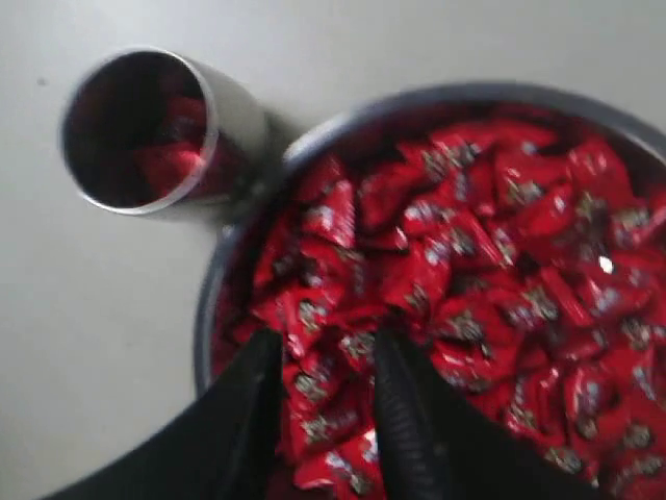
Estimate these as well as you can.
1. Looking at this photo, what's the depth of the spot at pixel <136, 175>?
The spot at pixel <136, 175> is at a depth of 224 mm.
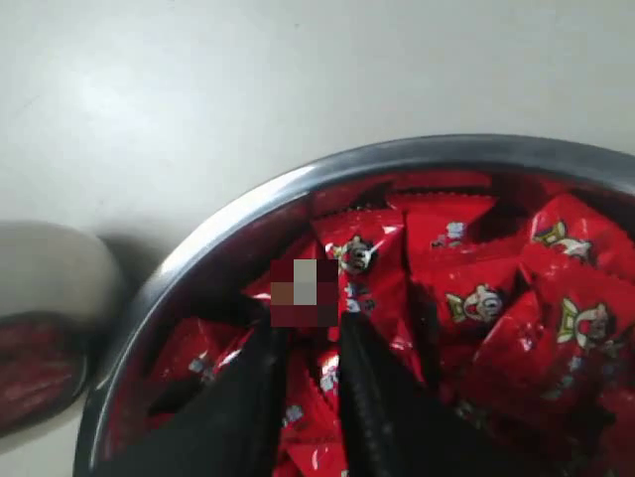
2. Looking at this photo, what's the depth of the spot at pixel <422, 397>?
The spot at pixel <422, 397> is at a depth of 79 mm.
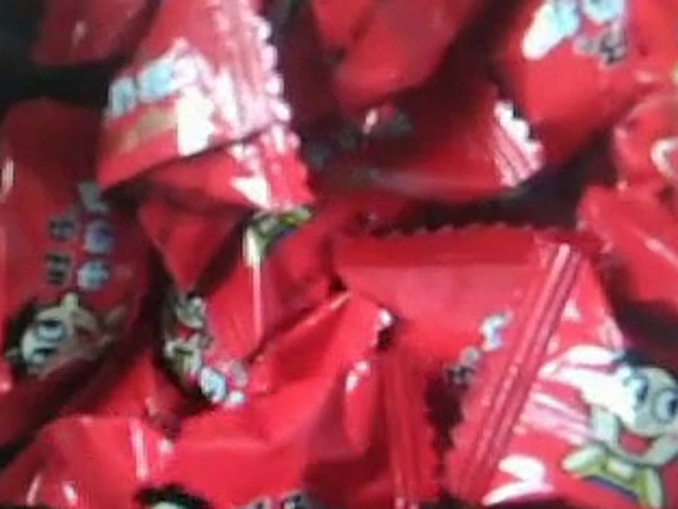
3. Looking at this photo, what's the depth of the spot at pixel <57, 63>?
The spot at pixel <57, 63> is at a depth of 122 mm.
